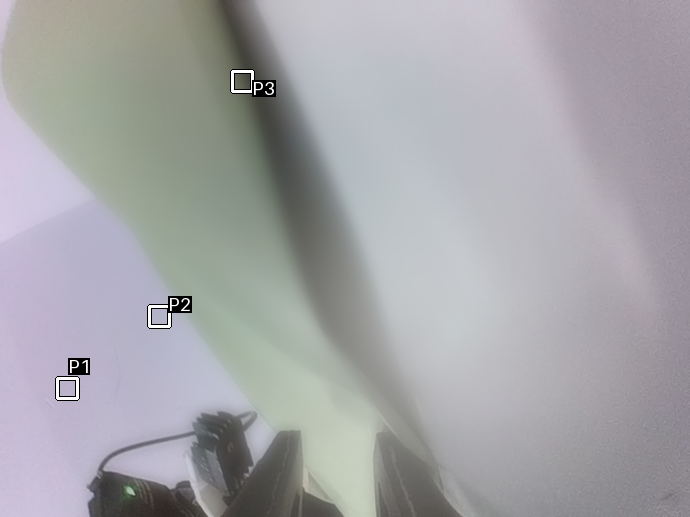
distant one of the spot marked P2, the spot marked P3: The spot marked P2.
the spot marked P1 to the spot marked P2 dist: 10.5 inches.
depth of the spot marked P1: 23.8 inches.
